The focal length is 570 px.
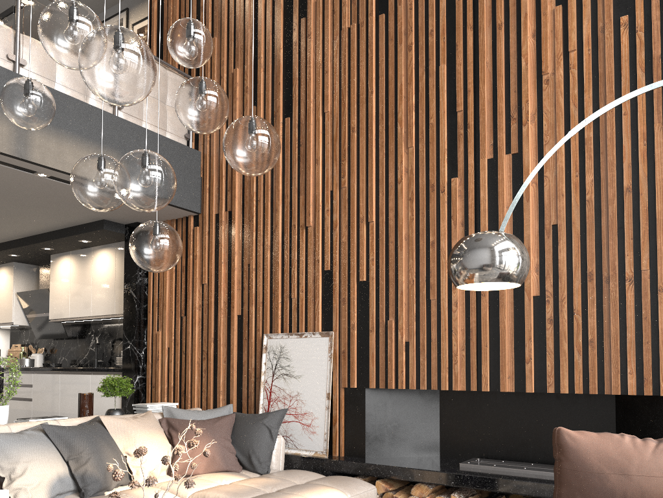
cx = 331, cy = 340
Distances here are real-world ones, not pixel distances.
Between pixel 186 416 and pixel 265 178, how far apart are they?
2.18 metres

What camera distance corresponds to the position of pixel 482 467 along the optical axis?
13.0 feet

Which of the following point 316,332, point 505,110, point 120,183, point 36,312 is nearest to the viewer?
point 120,183

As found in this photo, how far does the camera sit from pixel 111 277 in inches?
249

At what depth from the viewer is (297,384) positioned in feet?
15.4

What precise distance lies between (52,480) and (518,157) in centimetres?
358

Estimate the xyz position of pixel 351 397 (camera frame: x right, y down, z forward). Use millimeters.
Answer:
(157, 448, 4506)

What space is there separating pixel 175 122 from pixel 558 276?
3.76 meters

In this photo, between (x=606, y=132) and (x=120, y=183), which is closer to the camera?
(x=120, y=183)

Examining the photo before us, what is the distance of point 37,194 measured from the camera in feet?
16.1

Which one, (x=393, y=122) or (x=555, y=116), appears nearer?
(x=555, y=116)

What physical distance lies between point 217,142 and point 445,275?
2740 millimetres

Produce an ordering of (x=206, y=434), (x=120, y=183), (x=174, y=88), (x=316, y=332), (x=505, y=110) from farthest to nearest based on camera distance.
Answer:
(x=174, y=88), (x=316, y=332), (x=206, y=434), (x=505, y=110), (x=120, y=183)

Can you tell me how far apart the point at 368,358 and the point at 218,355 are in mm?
1572

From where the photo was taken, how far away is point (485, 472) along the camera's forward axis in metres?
3.84

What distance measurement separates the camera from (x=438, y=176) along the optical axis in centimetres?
415

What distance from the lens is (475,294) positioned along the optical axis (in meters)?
3.94

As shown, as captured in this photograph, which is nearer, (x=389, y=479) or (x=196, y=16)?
(x=389, y=479)

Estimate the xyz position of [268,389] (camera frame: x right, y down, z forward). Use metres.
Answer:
(-0.54, 0.41, 4.85)

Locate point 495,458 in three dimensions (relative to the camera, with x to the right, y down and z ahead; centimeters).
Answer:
(124, 88, 428)

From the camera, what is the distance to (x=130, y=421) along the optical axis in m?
3.97

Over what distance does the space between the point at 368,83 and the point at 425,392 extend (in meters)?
2.50

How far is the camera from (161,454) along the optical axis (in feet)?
13.1
